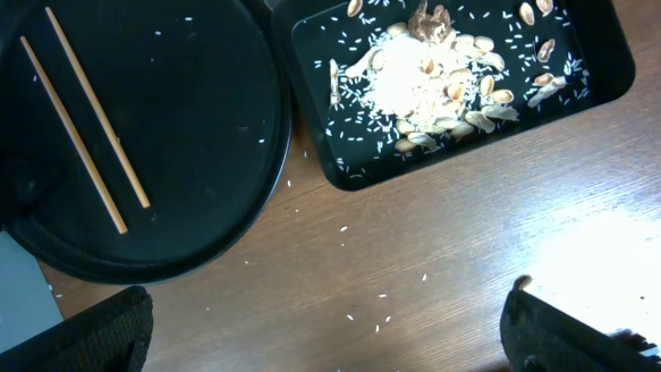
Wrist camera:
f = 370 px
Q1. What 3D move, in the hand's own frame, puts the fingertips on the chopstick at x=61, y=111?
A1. Measured from the fingertips in gripper coordinates, the chopstick at x=61, y=111 lies 290 millimetres left, 34 millimetres down and 317 millimetres forward.

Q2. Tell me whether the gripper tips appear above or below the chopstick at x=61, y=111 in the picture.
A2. The gripper tips appear below the chopstick at x=61, y=111 in the picture.

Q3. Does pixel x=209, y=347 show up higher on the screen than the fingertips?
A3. Nope.

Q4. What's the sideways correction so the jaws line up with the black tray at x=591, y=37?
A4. Roughly 235 millimetres right for the black tray at x=591, y=37.

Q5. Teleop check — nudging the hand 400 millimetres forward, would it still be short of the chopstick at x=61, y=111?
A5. Nope

